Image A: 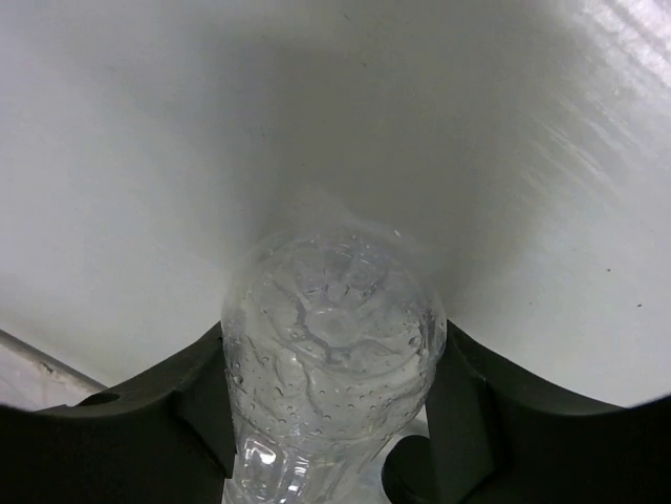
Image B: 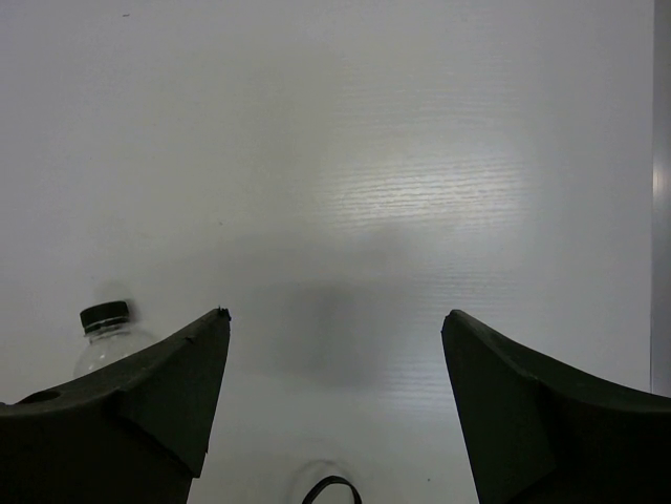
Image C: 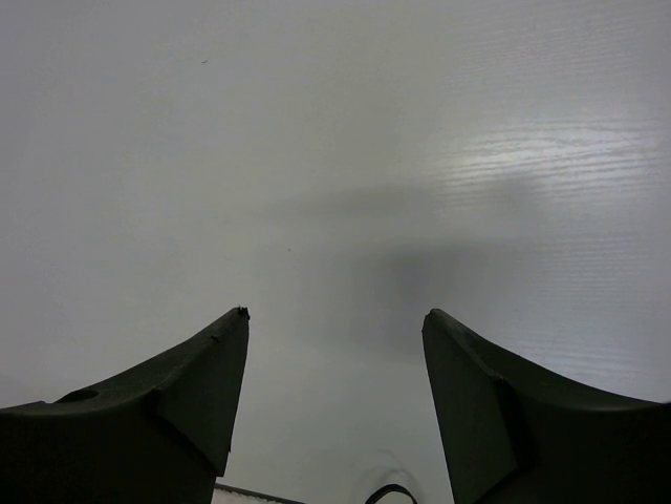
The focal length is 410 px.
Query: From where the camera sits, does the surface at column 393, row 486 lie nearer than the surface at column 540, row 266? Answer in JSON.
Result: {"answer": false}
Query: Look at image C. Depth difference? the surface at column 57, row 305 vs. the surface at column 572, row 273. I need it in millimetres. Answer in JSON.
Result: {"answer_mm": 199}
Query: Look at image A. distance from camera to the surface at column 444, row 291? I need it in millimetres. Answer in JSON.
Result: {"answer_mm": 140}
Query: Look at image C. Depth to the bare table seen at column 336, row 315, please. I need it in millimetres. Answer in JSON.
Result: {"answer_mm": 335}
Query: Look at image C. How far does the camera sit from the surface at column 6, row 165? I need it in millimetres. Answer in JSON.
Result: {"answer_mm": 461}
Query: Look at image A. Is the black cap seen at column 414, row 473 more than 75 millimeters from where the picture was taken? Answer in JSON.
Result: {"answer": true}
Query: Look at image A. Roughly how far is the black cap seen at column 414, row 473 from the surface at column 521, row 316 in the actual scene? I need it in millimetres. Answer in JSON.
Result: {"answer_mm": 96}
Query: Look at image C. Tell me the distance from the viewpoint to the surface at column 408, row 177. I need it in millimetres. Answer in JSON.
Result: {"answer_mm": 296}
